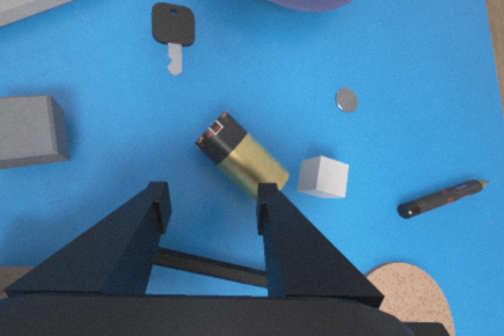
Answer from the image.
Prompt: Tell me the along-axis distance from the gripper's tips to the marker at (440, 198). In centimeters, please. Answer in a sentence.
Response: For the fingertips to be even with the marker at (440, 198), the arm must advance 6 centimeters.

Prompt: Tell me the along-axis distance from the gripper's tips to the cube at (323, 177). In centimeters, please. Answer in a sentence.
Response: For the fingertips to be even with the cube at (323, 177), the arm must advance 3 centimeters.

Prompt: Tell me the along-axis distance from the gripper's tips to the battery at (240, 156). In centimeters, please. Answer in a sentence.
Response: For the fingertips to be even with the battery at (240, 156), the arm must advance 2 centimeters.

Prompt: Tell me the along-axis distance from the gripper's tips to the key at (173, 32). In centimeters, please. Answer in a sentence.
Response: For the fingertips to be even with the key at (173, 32), the arm must advance 8 centimeters.

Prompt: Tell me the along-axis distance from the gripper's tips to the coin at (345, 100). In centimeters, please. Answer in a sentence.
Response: For the fingertips to be even with the coin at (345, 100), the arm must advance 10 centimeters.

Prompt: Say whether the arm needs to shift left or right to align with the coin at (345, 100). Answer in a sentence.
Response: With the gripper as reference, the coin at (345, 100) sits to the right.

